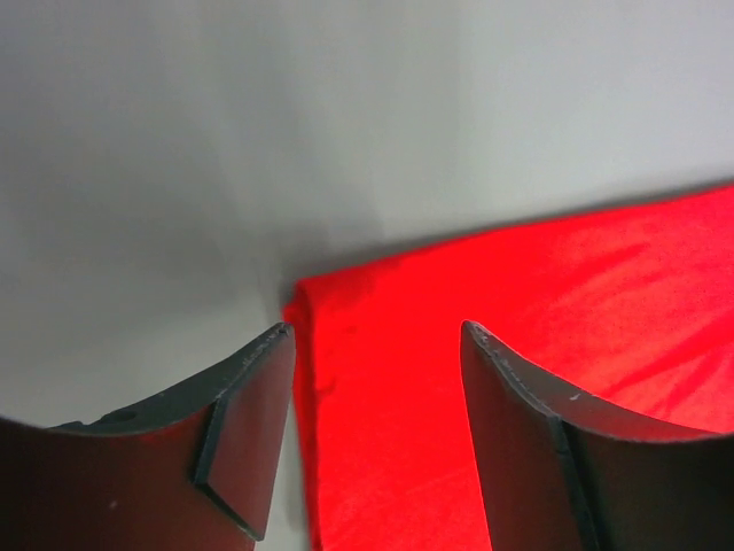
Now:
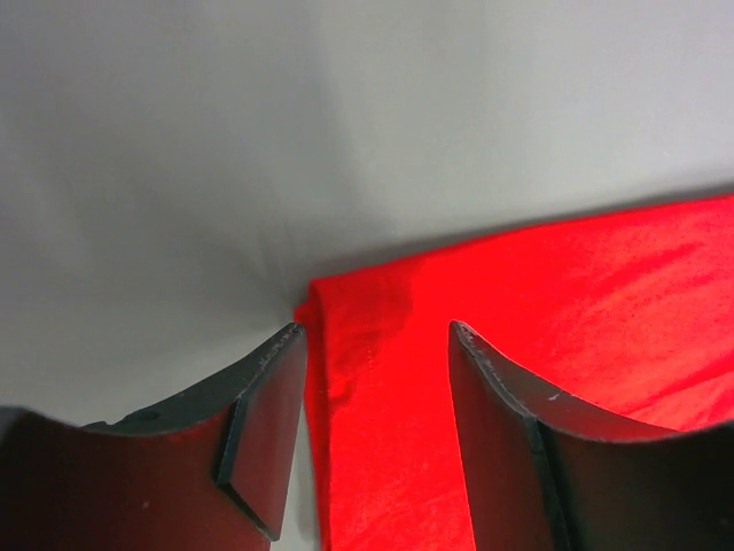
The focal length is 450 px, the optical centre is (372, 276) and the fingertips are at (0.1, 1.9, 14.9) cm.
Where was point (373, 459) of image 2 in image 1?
[359, 448]
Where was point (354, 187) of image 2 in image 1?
[336, 193]
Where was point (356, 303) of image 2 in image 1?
[341, 300]
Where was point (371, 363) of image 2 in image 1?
[357, 355]
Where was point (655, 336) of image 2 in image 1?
[612, 330]
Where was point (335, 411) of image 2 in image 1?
[322, 401]
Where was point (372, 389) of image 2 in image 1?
[357, 380]
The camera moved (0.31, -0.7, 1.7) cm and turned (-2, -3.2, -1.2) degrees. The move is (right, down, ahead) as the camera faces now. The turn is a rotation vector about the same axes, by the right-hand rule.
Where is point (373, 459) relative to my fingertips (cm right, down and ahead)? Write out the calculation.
Match in image 1: (359, 448)
Lens distortion: small
Without the rotation = (359, 448) rotated by (2, 3.2, 1.2) degrees = (381, 430)
Disparity in y = 430 − 459 = -29 px
Pixels from centre = 430 − 276 = 154 px
Depth = (focal length × move down − pixels from centre × move ahead) / disparity = (450 × (-0.7) − 154 × 1.7) / (-29) = (-315 − 261.8) / (-29) = -576.8 / (-29) = 19.9 cm
Right of the camera = (x − centre x) × depth / focal length = (373 − 372) × 19.9 / 450 = 0.0 cm
Down from the camera = (y − centre y) × depth / focal length = (459 − 276) × 19.9 / 450 = 8.1 cm
Offset = (right, down, depth) − fingertips = (0.0, 8.1, 19.9) − (0.1, 1.9, 14.9) = (-0.1, 6.2, 5.0) cm
If I closed now, would that point be between the fingertips? no
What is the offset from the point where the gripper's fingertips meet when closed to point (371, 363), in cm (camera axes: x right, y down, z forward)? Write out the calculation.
Match in image 1: (357, 355)
Lens distortion: small
Without the rotation = (357, 355) rotated by (2, 3.2, 1.2) degrees = (381, 339)
Disparity in y = 339 − 363 = -24 px
Pixels from centre = 339 − 276 = 63 px
Depth = (focal length × move down − pixels from centre × move ahead) / disparity = (450 × (-0.7) − 63 × 1.7) / (-24) = (-315 − 107.1) / (-24) = -422.1 / (-24) = 17.6 cm
Right of the camera = (x − centre x) × depth / focal length = (371 − 372) × 17.6 / 450 = 0.0 cm
Down from the camera = (y − centre y) × depth / focal length = (363 − 276) × 17.6 / 450 = 3.4 cm
Offset = (right, down, depth) − fingertips = (0.0, 3.4, 17.6) − (0.1, 1.9, 14.9) = (-0.1, 1.5, 2.7) cm
If I closed now, would that point be between the fingertips? no
